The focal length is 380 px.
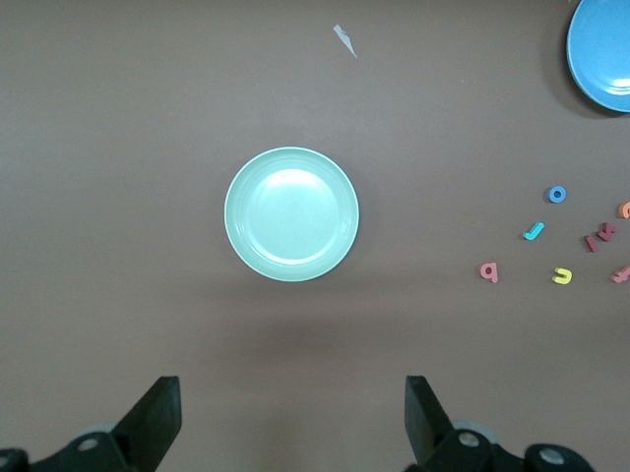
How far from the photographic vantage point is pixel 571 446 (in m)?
0.63

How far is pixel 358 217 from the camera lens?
1.922ft

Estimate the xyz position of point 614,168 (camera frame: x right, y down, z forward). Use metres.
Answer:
(0.452, -0.109, 0.577)

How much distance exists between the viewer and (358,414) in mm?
627

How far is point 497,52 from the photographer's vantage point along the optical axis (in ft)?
1.82

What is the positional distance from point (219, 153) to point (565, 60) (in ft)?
1.74

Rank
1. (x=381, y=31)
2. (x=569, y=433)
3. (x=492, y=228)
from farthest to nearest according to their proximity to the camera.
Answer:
(x=569, y=433), (x=492, y=228), (x=381, y=31)

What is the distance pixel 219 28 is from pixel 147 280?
396 mm

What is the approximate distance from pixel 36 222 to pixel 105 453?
62.4 cm

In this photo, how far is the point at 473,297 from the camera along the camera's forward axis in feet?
1.98

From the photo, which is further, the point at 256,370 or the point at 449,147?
the point at 256,370

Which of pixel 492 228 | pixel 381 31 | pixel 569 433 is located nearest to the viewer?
pixel 381 31

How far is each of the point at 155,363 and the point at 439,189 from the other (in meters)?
0.53

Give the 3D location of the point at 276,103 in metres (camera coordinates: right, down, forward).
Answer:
(-0.062, -0.203, 0.564)

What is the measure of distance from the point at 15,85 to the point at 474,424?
2.925ft

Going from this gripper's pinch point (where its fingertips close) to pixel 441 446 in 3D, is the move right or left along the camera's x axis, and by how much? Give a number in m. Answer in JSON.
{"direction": "right", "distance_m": 0.045}

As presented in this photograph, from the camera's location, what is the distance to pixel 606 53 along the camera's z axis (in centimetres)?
54.6

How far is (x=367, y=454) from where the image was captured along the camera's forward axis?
0.64m

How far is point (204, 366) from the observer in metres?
0.62

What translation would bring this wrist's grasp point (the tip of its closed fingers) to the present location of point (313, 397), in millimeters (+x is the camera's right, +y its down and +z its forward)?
(3, 196, 459)

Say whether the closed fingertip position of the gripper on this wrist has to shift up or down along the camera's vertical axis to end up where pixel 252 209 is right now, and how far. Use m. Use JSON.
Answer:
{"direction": "up", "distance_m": 0.108}

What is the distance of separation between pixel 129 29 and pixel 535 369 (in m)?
0.82

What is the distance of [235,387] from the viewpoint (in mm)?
621

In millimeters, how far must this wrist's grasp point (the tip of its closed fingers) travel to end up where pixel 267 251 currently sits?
429

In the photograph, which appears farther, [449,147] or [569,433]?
[569,433]

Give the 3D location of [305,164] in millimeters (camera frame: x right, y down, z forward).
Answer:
(-18, -113, 568)

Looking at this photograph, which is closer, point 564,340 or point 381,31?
point 381,31
